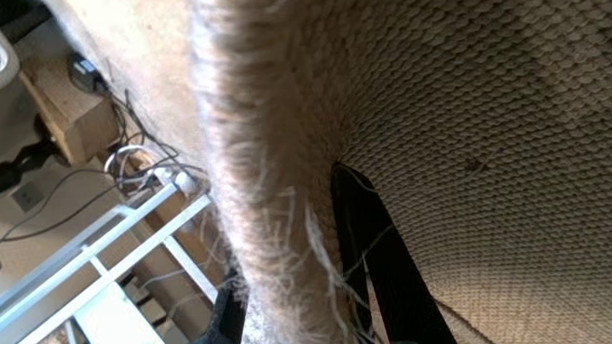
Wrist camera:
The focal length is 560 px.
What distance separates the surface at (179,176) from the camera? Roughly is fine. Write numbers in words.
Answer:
one hundred twenty-six centimetres
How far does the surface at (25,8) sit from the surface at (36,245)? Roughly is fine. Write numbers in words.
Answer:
eighty-six centimetres
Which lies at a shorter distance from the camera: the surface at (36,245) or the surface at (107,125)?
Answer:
the surface at (107,125)
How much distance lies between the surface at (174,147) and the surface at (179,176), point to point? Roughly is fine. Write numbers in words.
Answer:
nine centimetres
